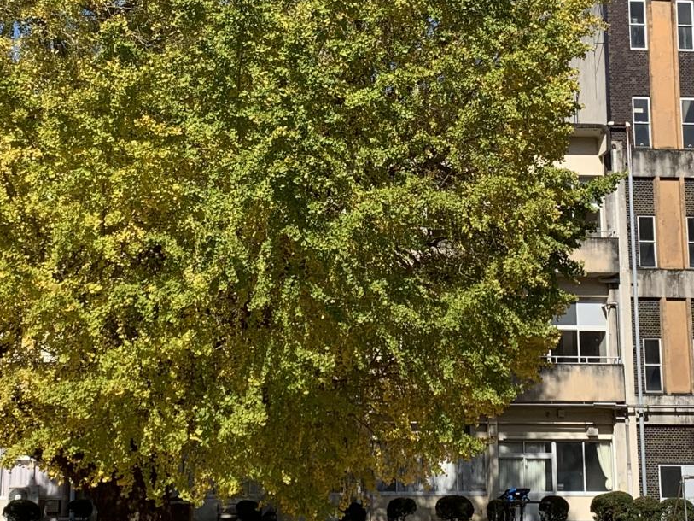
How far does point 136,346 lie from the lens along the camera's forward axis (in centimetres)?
2183

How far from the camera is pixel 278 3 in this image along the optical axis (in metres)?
23.9

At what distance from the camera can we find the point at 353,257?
22.2 meters

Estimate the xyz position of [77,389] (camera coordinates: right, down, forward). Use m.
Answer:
(-4.40, 2.09, 21.97)

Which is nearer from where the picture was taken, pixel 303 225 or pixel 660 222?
pixel 303 225

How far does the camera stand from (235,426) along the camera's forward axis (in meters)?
21.8

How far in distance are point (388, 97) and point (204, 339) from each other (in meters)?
5.65

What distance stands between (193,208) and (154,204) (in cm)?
70

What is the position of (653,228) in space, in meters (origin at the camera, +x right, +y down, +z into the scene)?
(10.02, -1.04, 42.98)

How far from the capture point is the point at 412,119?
24001mm

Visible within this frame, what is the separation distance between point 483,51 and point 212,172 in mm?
5722

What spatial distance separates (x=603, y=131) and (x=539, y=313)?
1728 cm

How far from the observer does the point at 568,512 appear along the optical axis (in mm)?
40961

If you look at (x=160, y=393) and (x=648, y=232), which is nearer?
(x=160, y=393)

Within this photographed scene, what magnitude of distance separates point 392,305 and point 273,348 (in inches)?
83.7

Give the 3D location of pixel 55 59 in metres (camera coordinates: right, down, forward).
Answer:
(-6.06, -4.18, 27.46)

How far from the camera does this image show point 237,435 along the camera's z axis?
865 inches

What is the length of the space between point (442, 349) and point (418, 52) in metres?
5.57

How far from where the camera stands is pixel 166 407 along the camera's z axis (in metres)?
22.7

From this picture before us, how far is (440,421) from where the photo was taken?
24.5m

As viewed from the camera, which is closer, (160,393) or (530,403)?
(160,393)
